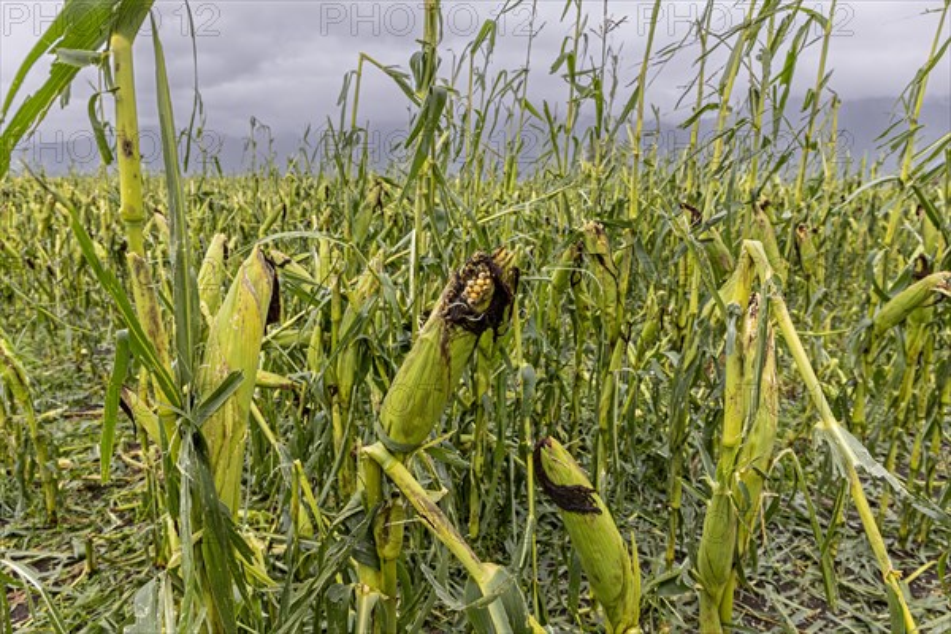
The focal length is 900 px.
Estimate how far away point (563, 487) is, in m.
0.895
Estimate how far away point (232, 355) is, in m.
0.871
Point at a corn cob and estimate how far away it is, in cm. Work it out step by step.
Location: (230, 359)
Edges: (224, 501), (255, 248)
Apparent span = √((255 - 224)² + (501 - 248)²) = 255 px
Actual span ≈ 25.0 cm
Distance from the camera = focal length × actual span / apparent span = 900 × 25.0 / 255 = 88.2 cm
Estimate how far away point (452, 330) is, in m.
0.886
